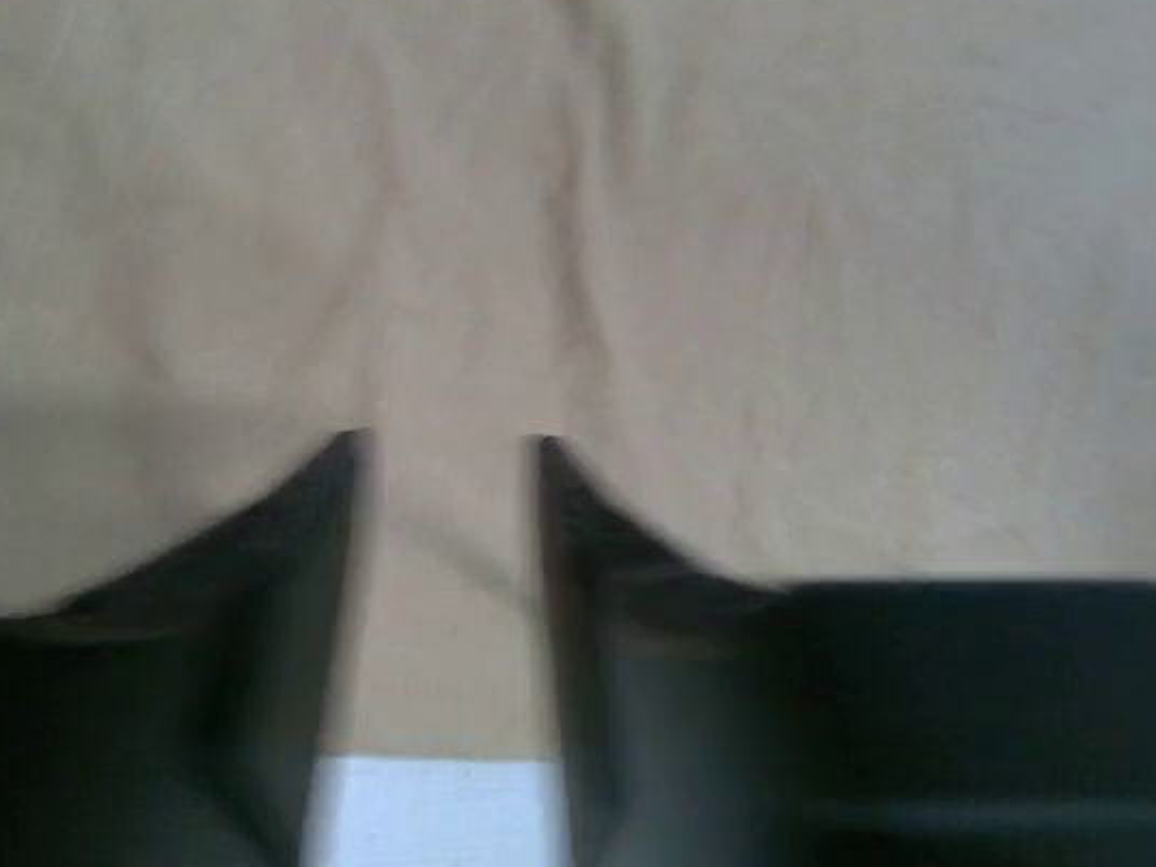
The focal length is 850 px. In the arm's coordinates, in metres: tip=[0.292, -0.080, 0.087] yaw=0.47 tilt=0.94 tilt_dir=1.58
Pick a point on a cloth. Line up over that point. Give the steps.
Cloth: at (449, 223)
Going straight down, the gripper lands at: (310, 407)
Gap right in the image ≈ 0.037 m
Gap up in the image ≈ 0.046 m
Image right, in the arm's axes = (cos(yaw), sin(yaw)) = (cos(0.47), sin(0.47)) = (0.892, 0.453)
Image up, in the arm's axes = (-sin(yaw), cos(yaw)) = (-0.453, 0.892)
Move = gap right × image right + gap up × image up = 0.037 × (0.892, 0.453) + 0.046 × (-0.453, 0.892) = (0.012, 0.058) m
New position = tip + move = (0.292, -0.080) + (0.012, 0.058) = (0.304, -0.022) m
Length of the move = √(0.012² + 0.058²) = 0.059 m
Lined up before moving (within 0.02 m)? 0.059 ≥ 0.02, so no
